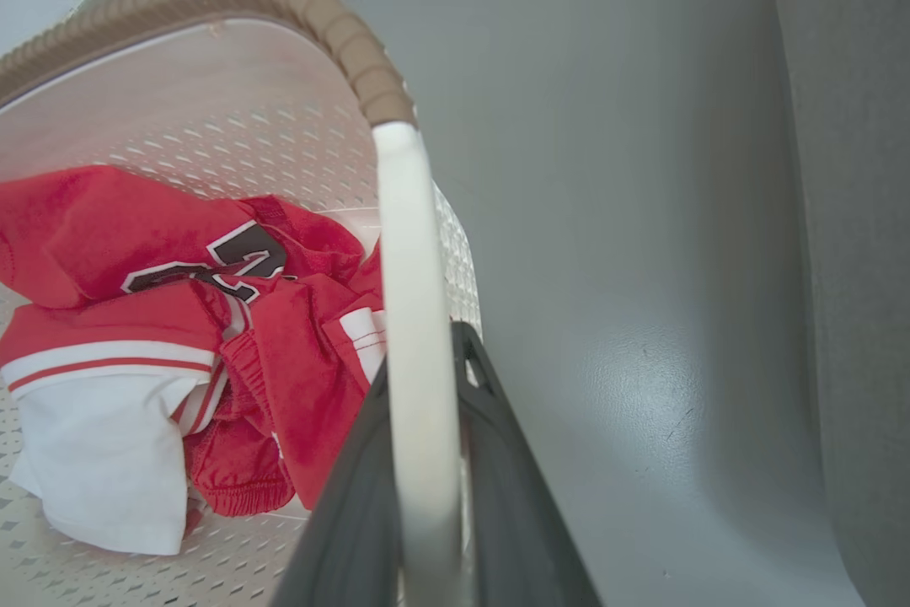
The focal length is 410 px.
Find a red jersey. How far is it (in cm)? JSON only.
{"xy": [99, 228], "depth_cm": 18.8}
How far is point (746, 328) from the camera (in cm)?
20.2
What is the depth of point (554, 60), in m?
0.229
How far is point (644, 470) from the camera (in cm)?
21.4
